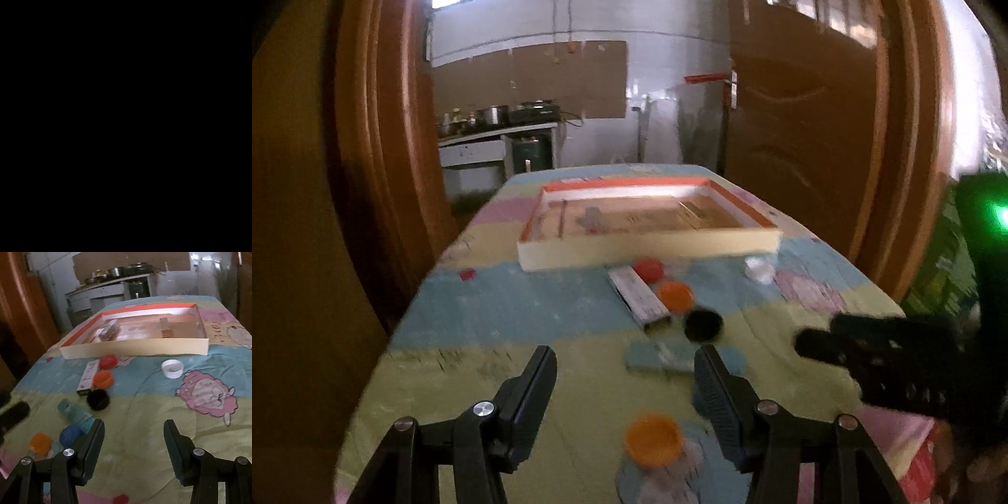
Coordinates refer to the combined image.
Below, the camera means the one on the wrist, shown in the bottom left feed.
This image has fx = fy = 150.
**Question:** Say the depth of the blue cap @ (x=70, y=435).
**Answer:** about 15.2 cm

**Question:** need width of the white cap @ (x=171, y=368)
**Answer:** about 3.1 cm

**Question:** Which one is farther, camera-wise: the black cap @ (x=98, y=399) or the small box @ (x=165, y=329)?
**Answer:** the small box

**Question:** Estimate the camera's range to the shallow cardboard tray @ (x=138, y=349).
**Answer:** about 25.5 cm

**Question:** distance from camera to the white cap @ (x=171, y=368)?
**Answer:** about 21.1 cm

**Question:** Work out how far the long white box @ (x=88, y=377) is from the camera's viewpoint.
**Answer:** about 23.3 cm

